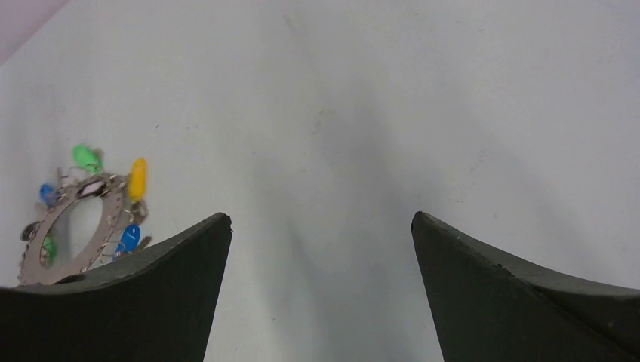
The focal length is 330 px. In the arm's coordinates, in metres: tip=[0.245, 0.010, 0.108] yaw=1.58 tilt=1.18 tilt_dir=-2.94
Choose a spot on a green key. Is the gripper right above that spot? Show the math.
Green key: pixel (87, 161)
Where the gripper would land: (378, 236)
Error right in the picture ≈ -0.346 m
Error up in the picture ≈ 0.098 m
Picture right, in the arm's axes = (cos(yaw), sin(yaw)) = (cos(1.58), sin(1.58)) = (-0.009, 1.000)
Picture up, in the arm's axes = (-sin(yaw), cos(yaw)) = (-1.000, -0.009)
Move = error right × picture right + error up × picture up = -0.346 × (-0.009, 1.000) + 0.098 × (-1.000, -0.009) = (-0.095, -0.347) m
New position = tip + move = (0.245, 0.010) + (-0.095, -0.347) = (0.150, -0.337) m
Length of the move = √((-0.095)² + (-0.347)²) = 0.360 m
Lined up (within 0.02 m)? 0.360 ≥ 0.02, so no
